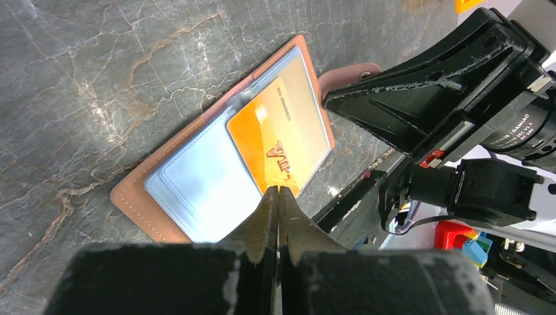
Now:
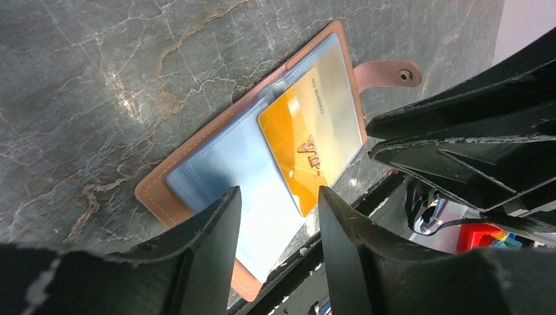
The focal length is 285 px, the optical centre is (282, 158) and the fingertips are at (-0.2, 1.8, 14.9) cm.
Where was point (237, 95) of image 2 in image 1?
[207, 103]
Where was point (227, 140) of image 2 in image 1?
[199, 145]
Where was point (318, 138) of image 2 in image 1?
[287, 143]
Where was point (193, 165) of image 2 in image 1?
[167, 170]
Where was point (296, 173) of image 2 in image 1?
[267, 177]
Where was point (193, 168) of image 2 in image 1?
[167, 172]
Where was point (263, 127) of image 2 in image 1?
[232, 133]
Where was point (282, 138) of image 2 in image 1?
[251, 143]
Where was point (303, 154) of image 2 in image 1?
[273, 158]
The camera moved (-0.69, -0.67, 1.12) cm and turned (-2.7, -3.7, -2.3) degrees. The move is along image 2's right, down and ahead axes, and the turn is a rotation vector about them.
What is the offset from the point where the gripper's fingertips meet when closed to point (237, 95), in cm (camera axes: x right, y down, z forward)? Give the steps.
Same point in image 1: (207, 103)
Lens distortion: small
Corrected for the turn = (207, 103) rotated by (2.7, 3.7, 2.3) degrees = (228, 87)
Disparity in x = 228 - 237 = -9 px, too small to triangulate
Depth by eye: about 14.5 cm
Right of the camera = (x - centre x) * depth / focal length = (237 - 282) * 14.5 / 285 = -2.3 cm
Down from the camera = (y - centre y) * depth / focal length = (95 - 158) * 14.5 / 285 = -3.2 cm
From the fingertips = (right, down, depth) - fingertips = (-2.3, -3.2, 14.5) - (-0.2, 1.8, 14.9) = (-2.1, -5.0, -0.4) cm
Would the fingertips close on that exact spot? no
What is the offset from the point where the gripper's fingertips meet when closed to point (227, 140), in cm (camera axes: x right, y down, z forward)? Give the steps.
Same point in image 1: (199, 145)
Lens distortion: small
Corrected for the turn = (199, 145) rotated by (2.7, 3.7, 2.3) degrees = (219, 129)
Disparity in y = 129 - 140 = -11 px
Pixels from centre = 129 - 158 = -29 px
Depth = (focal length * move down - pixels from centre * move ahead) / disparity = (285 * (-0.67) - (-29) * 1.12) / (-11) = (-190.95 - (-32.48)) / (-11) = -158.47 / (-11) = 14.4 cm
Right of the camera = (x - centre x) * depth / focal length = (227 - 282) * 14.4 / 285 = -2.8 cm
Down from the camera = (y - centre y) * depth / focal length = (140 - 158) * 14.4 / 285 = -0.9 cm
From the fingertips = (right, down, depth) - fingertips = (-2.8, -0.9, 14.4) - (-0.2, 1.8, 14.9) = (-2.6, -2.7, -0.5) cm
Would the fingertips close on that exact spot? no
